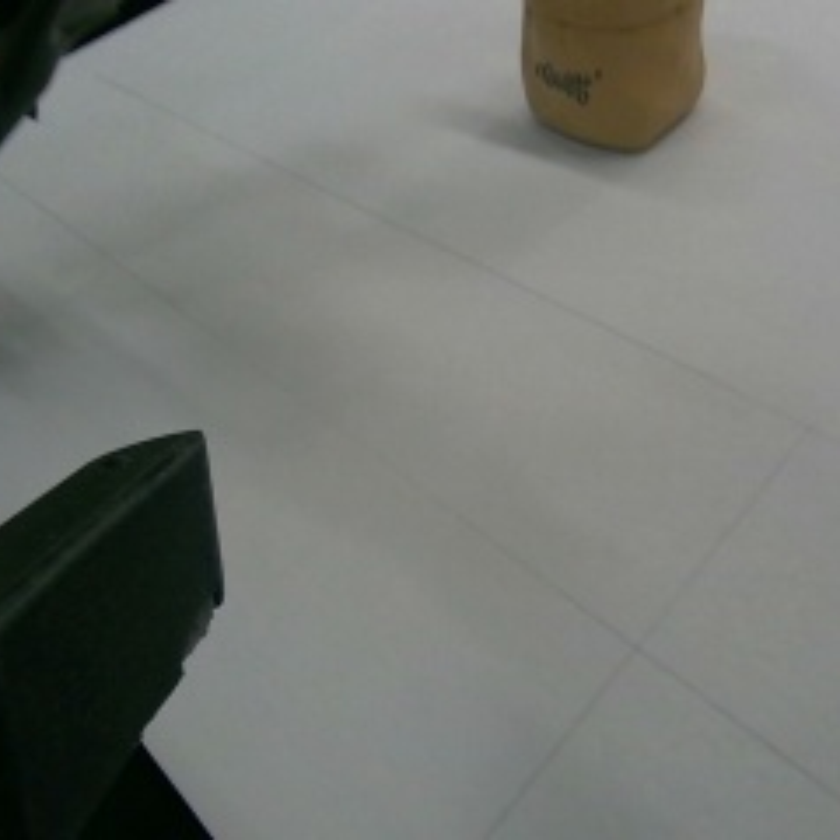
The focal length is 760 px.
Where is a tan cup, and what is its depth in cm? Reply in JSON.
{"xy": [610, 50], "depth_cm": 31.0}
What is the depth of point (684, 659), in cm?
20.7
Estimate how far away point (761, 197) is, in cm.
31.7
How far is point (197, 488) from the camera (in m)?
0.08
